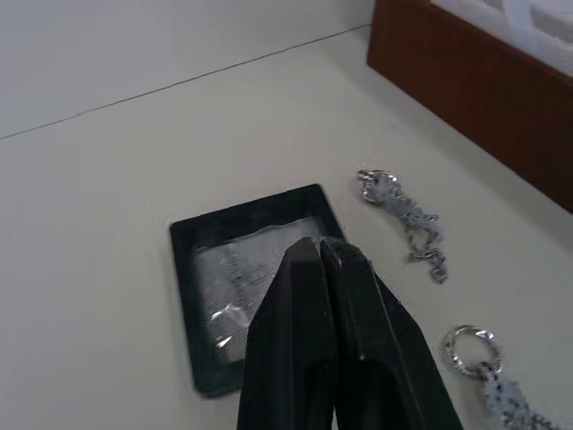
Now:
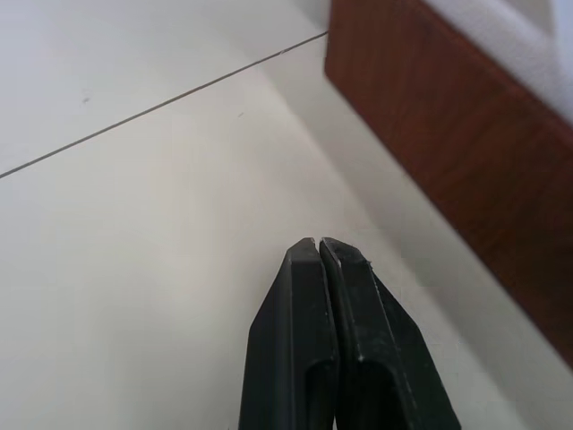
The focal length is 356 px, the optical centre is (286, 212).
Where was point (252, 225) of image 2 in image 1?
[364, 110]
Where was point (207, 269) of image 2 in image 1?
[339, 126]
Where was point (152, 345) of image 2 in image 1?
[311, 155]
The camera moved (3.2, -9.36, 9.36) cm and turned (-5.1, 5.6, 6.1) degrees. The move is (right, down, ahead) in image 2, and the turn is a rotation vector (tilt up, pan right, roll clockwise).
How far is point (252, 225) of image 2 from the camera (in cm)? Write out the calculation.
Same point in image 1: (364, 110)
Lens distortion: small
Corrected for the turn = (364, 110) rotated by (5.1, -5.6, -6.1) degrees = (317, 71)
Disparity in y = 71 - 225 = -154 px
Pixels from centre = 71 - 212 = -141 px
Depth = (focal length × move down - pixels from centre × move ahead) / disparity = (356 × (-9.36) - (-141) × 9.36) / (-154) = (-3332.16 - (-1319.76)) / (-154) = -2012.4 / (-154) = 13.1 cm
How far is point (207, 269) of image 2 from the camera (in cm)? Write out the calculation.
Same point in image 1: (339, 126)
Lens distortion: small
Corrected for the turn = (339, 126) rotated by (5.1, -5.6, -6.1) degrees = (294, 89)
Disparity in y = 89 - 269 = -180 px
Pixels from centre = 89 - 212 = -123 px
Depth = (focal length × move down - pixels from centre × move ahead) / disparity = (356 × (-9.36) - (-123) × 9.36) / (-180) = (-3332.16 - (-1151.28)) / (-180) = -2180.88 / (-180) = 12.1 cm
